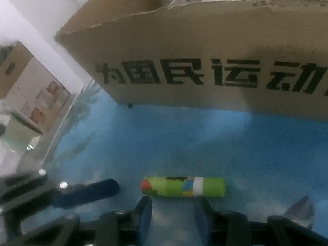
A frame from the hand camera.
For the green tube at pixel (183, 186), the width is 16 millimetres.
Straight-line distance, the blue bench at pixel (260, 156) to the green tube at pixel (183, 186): 65 millimetres.
